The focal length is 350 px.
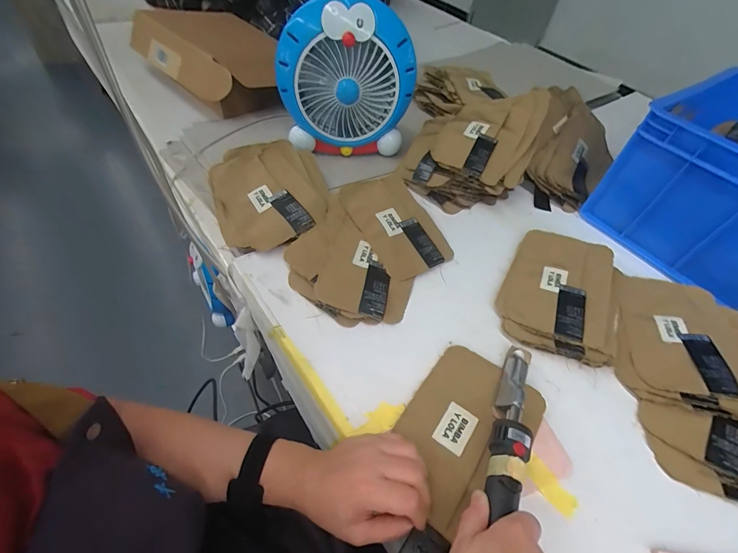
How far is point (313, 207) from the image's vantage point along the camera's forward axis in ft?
1.850

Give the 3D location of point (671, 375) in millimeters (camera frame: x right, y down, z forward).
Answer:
(376, 123, 437)

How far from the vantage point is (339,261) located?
502 millimetres

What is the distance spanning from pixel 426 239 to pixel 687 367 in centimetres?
37.4

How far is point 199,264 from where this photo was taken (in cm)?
87.8

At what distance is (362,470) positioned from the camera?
0.317 meters

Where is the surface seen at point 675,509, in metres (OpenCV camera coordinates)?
(0.316, 0.240, 0.363)

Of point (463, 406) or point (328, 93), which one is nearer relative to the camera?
point (463, 406)

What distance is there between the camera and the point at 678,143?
1.627ft

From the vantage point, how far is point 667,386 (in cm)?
43.0

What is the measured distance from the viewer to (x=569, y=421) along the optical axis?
1.370ft

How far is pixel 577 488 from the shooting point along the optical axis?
1.215 feet

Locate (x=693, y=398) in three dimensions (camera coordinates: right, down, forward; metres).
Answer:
(0.382, 0.143, 0.414)

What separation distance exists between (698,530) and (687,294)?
1.051 feet

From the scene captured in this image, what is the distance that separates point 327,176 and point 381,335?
427 millimetres

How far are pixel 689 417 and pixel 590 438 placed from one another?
11.8 centimetres

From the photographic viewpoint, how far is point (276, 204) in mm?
560

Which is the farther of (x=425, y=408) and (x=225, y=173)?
(x=225, y=173)

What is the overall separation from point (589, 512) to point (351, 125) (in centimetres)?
70.2

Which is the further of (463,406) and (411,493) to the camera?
(463,406)

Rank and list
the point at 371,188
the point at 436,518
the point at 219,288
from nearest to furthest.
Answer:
the point at 436,518
the point at 371,188
the point at 219,288

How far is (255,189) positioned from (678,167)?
0.631 metres

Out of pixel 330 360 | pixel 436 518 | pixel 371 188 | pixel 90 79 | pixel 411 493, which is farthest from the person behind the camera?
pixel 90 79
